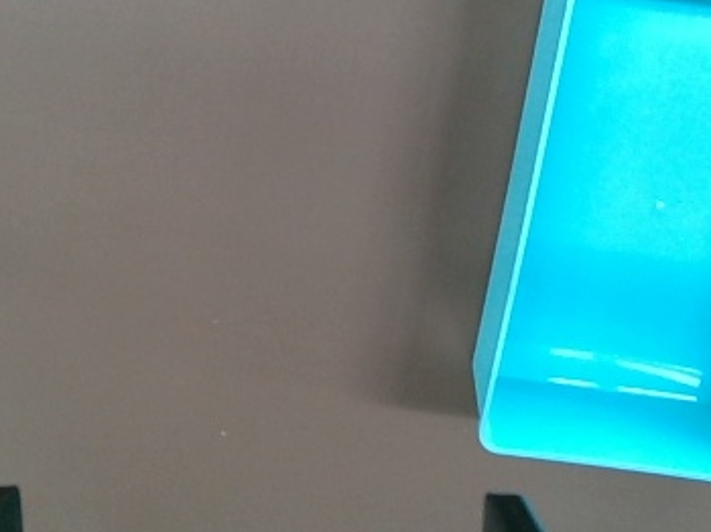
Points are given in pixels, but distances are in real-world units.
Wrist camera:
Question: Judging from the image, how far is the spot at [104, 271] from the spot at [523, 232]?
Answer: 31.4 cm.

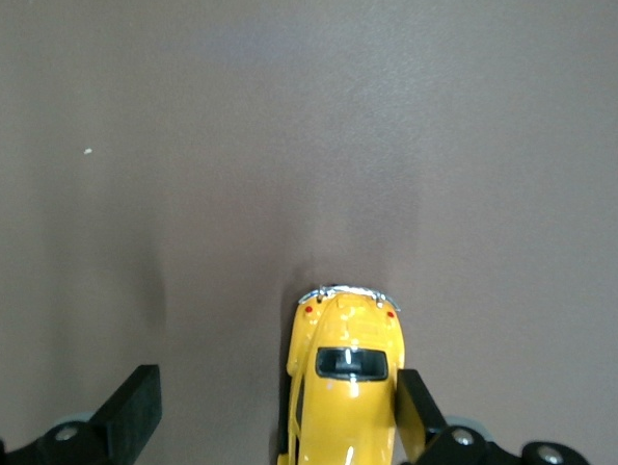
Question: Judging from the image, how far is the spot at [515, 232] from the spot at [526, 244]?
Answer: 0.7 cm.

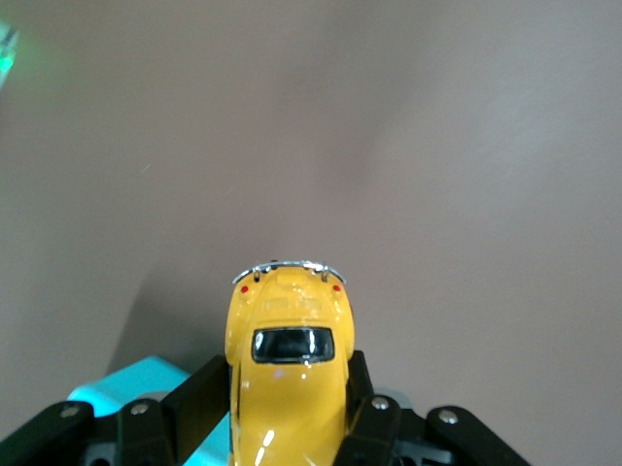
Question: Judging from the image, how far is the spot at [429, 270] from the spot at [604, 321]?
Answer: 16.4 cm.

